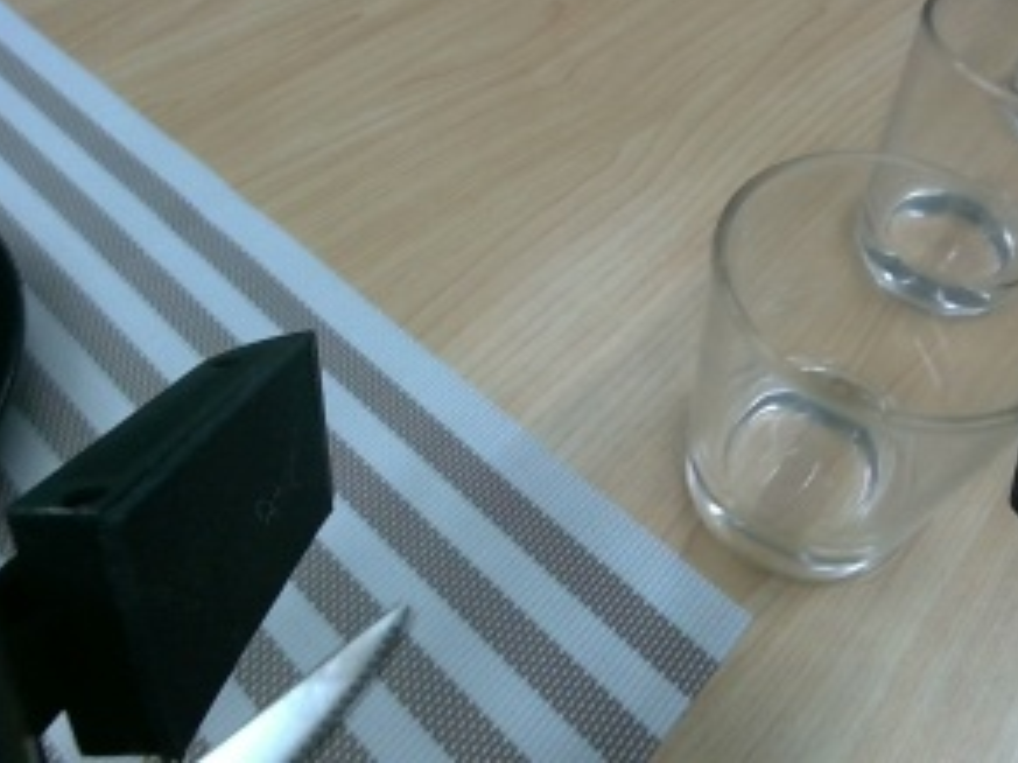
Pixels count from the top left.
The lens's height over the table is 19.2 cm.
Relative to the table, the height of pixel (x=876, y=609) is 0.0 cm.
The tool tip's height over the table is 9.8 cm.
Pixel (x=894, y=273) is 5.4 cm above the table.
